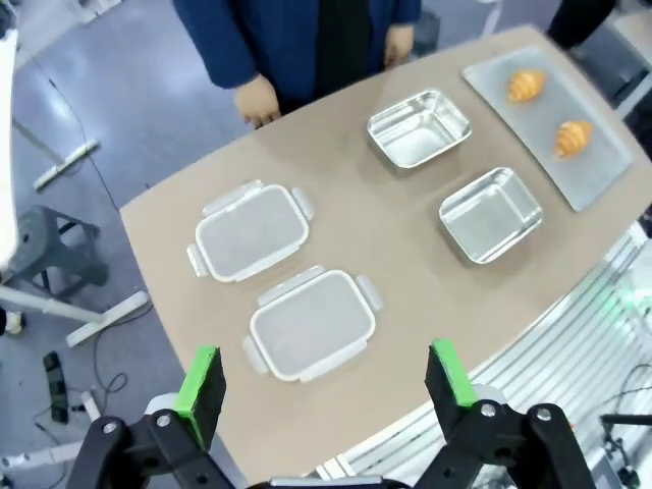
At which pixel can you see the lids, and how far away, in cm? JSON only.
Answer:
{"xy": [312, 320], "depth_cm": 59.8}

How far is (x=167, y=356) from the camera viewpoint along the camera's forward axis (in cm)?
144.5

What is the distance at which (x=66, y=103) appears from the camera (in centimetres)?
190.5

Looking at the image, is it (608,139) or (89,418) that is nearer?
(608,139)

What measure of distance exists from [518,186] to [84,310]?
1558mm

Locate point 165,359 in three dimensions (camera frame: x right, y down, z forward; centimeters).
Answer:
(-68.8, 46.8, 144.0)

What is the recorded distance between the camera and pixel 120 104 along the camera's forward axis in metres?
1.86

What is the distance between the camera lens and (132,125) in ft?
5.92

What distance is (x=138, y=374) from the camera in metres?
1.42

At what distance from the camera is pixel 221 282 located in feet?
2.03

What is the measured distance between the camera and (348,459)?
2.112ft

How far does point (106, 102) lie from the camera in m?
1.88

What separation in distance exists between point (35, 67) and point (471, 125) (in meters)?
3.26

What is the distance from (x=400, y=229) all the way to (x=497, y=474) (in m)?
0.56

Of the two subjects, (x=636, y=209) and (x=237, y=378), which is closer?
(x=237, y=378)

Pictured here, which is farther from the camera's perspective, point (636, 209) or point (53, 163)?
point (53, 163)

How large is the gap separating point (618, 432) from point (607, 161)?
2.202ft

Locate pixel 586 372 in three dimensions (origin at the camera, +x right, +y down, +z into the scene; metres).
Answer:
(0.610, 0.286, 0.680)
